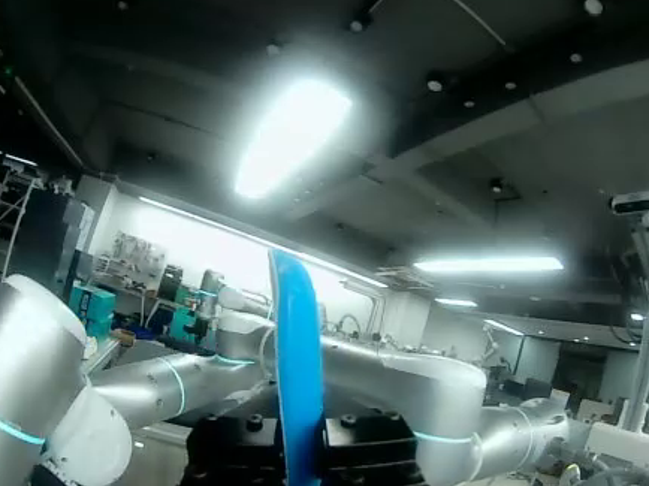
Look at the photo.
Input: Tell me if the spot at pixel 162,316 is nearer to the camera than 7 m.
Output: yes
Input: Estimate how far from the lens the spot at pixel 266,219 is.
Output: ~3.94 m
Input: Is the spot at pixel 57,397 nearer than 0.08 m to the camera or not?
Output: no
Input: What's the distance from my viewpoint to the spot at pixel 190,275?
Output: ~3.79 m
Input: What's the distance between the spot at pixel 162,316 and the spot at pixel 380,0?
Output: ~3.63 m
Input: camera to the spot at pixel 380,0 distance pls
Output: ~1.10 m
